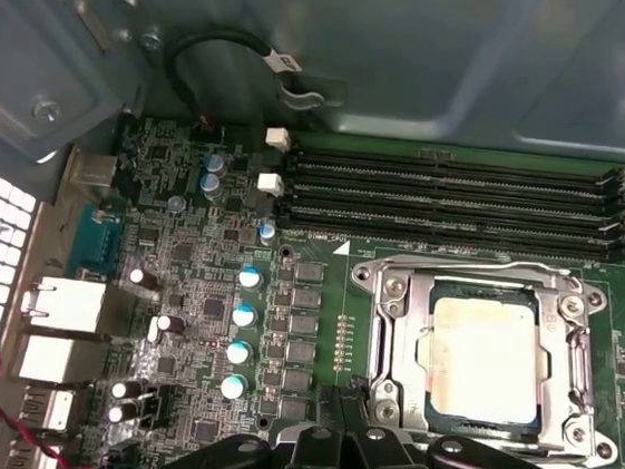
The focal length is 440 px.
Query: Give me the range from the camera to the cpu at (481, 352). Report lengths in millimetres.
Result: 166 mm
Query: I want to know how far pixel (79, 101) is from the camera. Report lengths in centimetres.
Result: 13.4 cm
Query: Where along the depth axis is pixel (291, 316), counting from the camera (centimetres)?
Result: 17.3 cm
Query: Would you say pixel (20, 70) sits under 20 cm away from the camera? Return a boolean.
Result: true
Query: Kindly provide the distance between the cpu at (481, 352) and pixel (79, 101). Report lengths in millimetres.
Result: 163 mm
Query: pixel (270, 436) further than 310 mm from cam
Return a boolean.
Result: false
